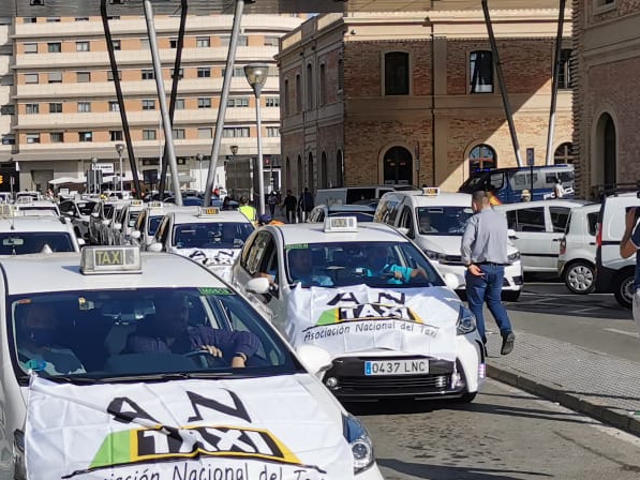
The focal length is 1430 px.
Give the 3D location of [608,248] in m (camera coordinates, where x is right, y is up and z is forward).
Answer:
(4.44, -0.13, 22.79)

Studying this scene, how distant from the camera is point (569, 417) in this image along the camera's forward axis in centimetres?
1185

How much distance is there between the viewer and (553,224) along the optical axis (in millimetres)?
28015

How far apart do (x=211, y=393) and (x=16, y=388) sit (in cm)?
88

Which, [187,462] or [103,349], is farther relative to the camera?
[103,349]

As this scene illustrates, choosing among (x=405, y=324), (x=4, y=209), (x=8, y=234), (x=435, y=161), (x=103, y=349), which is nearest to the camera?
(x=103, y=349)

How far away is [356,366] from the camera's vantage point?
37.4ft

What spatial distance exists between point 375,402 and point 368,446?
20.2 ft

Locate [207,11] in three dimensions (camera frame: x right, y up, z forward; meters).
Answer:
(-3.55, 7.18, 44.99)

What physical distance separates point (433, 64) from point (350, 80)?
359 cm

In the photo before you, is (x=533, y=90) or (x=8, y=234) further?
(x=533, y=90)

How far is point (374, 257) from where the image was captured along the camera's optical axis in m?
13.4

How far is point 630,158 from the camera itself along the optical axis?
3578 cm

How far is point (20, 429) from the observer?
596cm

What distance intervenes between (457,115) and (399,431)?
51.7m

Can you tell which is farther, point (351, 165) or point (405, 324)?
point (351, 165)

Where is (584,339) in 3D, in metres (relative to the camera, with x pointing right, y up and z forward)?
(3.29, -1.25, 18.30)

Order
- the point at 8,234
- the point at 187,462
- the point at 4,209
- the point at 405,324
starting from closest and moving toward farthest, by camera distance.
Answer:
the point at 187,462 → the point at 405,324 → the point at 8,234 → the point at 4,209

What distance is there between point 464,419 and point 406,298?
110cm

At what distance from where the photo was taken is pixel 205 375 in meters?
6.63

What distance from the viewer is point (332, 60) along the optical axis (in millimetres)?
64764

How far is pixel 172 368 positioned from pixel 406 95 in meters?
56.0

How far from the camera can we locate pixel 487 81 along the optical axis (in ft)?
203
